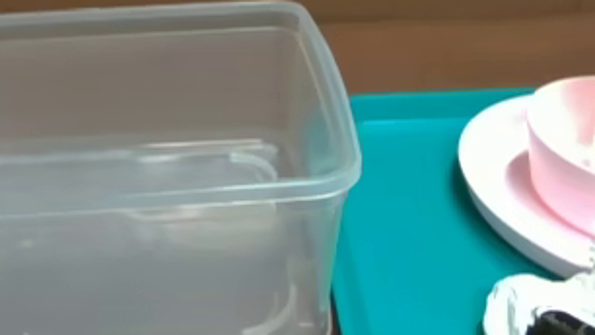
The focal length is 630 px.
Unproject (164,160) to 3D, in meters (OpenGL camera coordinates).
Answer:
(-0.088, 0.005, -0.413)

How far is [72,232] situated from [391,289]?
165mm

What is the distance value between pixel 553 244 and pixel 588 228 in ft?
0.080

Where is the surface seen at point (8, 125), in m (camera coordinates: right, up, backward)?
(-0.189, 0.027, -0.395)

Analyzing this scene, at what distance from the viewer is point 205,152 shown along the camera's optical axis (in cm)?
41.9

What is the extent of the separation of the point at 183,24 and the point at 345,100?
0.135 meters

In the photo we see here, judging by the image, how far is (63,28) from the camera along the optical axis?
361mm

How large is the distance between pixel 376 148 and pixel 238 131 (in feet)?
0.305

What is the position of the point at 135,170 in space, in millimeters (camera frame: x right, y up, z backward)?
(-106, -2, -405)

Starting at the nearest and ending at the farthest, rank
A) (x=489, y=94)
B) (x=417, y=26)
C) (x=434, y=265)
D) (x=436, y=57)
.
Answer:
1. (x=434, y=265)
2. (x=489, y=94)
3. (x=436, y=57)
4. (x=417, y=26)

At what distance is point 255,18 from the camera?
36.6 centimetres

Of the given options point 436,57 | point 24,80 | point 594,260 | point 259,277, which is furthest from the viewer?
point 436,57

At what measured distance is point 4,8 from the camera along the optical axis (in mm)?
601

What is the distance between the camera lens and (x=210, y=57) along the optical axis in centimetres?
38.0

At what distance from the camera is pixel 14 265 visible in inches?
9.82

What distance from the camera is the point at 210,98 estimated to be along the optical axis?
0.399 meters

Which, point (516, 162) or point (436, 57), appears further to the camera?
point (436, 57)

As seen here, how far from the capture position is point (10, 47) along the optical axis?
364 mm

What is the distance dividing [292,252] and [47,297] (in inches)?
4.16

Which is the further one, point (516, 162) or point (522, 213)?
point (516, 162)

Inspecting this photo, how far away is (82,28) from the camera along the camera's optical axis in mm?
362

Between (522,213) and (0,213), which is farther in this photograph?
(522,213)

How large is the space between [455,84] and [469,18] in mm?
139
